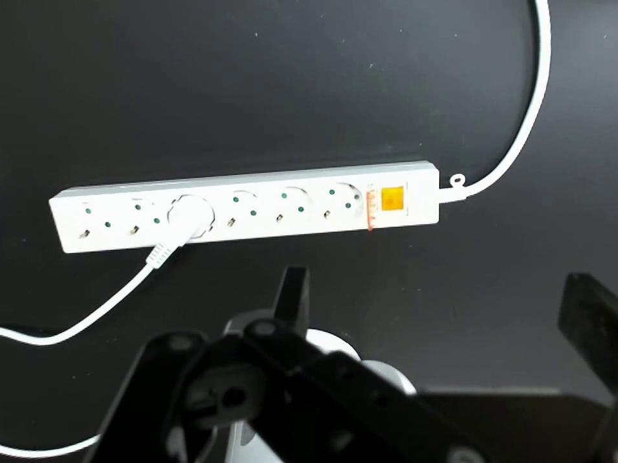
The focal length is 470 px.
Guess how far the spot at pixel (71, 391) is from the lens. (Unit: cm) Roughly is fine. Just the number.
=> 51
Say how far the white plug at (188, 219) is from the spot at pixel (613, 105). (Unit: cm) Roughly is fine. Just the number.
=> 39
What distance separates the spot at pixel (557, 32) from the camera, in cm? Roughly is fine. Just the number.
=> 39
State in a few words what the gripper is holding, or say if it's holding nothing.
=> Nothing
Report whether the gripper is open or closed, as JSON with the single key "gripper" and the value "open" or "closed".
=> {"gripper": "open"}
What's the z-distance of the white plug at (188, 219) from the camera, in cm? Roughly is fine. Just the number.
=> 39
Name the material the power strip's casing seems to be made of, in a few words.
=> White plastic
